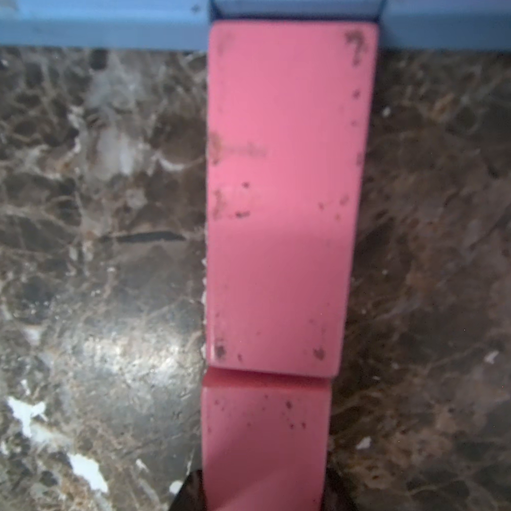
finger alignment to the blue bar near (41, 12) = 0.039 meters left, then 0.102 meters up
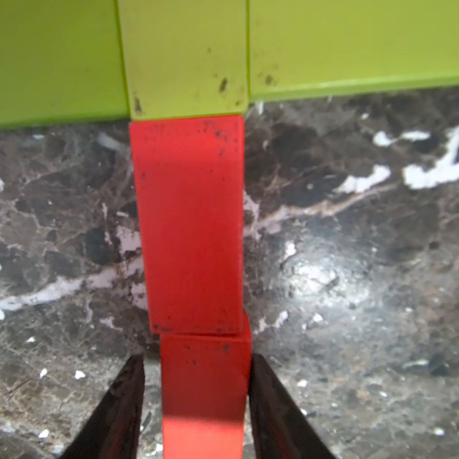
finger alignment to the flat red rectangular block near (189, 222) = 0.001 meters left, then 0.056 meters up
